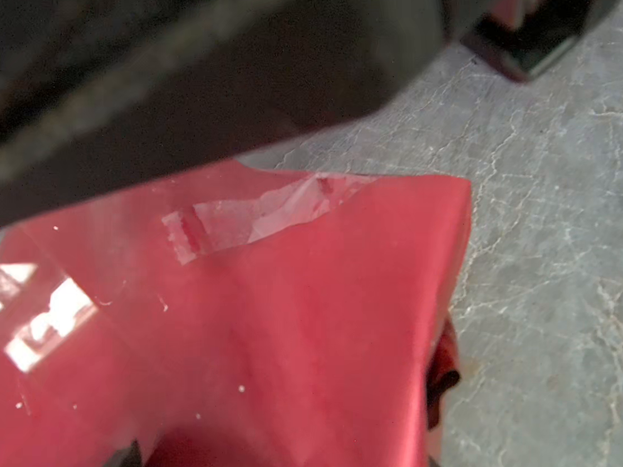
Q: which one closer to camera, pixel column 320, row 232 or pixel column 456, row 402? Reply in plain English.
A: pixel column 320, row 232
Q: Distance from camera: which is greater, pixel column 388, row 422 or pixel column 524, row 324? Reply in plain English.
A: It would be pixel column 524, row 324.
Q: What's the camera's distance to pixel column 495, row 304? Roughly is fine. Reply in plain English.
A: About 18 cm.
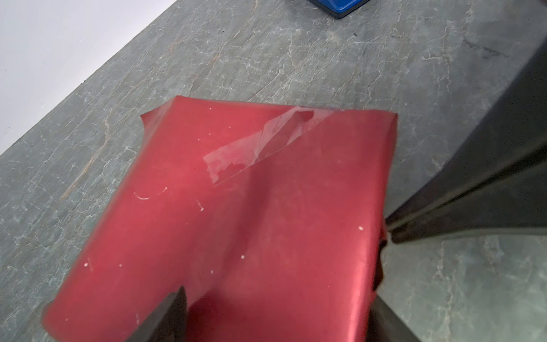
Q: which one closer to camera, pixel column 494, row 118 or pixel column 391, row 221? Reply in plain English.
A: pixel column 494, row 118
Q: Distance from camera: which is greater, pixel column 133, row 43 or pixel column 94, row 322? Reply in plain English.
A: It would be pixel column 133, row 43.
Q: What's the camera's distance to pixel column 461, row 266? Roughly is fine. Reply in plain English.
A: About 14 cm.
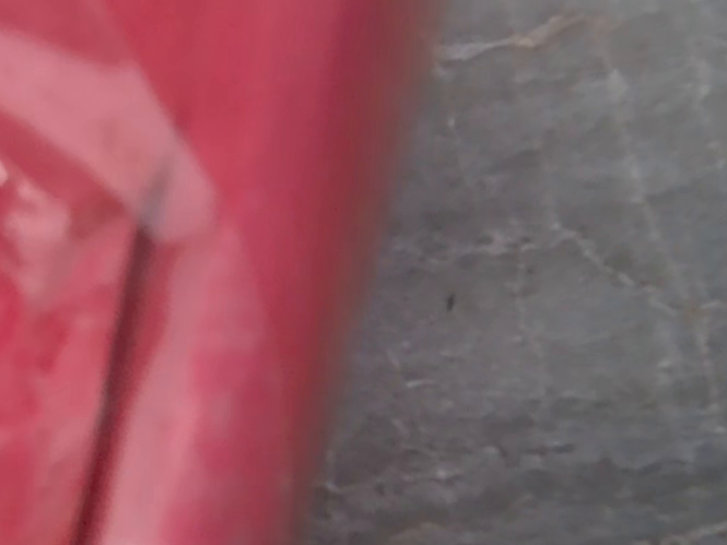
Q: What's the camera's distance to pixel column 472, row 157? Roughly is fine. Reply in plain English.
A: About 12 cm.
